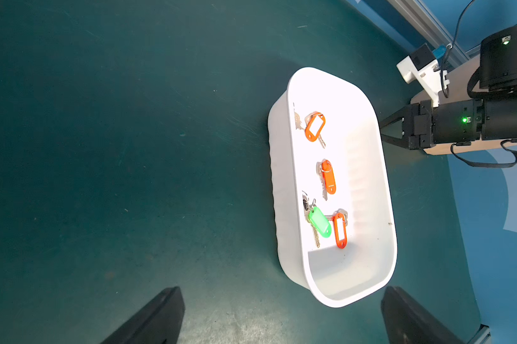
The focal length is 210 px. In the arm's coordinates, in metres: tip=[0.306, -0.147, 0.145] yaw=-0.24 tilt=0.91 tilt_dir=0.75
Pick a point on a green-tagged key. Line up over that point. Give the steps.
Green-tagged key: at (317, 218)
Going straight down, the gripper lands at: (202, 251)
Gap right in the picture ≈ 0.142 m
Gap up in the picture ≈ 0.029 m
Picture right, in the arm's axes = (cos(yaw), sin(yaw)) = (cos(-0.24), sin(-0.24)) = (0.971, -0.238)
Picture up, in the arm's axes = (-sin(yaw), cos(yaw)) = (0.238, 0.971)
Move = gap right × picture right + gap up × picture up = 0.142 × (0.971, -0.238) + 0.029 × (0.238, 0.971) = (0.145, -0.006) m
Goal = tip + move = (0.306, -0.147) + (0.145, -0.006) = (0.451, -0.153) m
Length of the move = √(0.145² + (-0.006)²) = 0.145 m
Lined up before moving (within 0.02 m)? 0.145 ≥ 0.02, so no
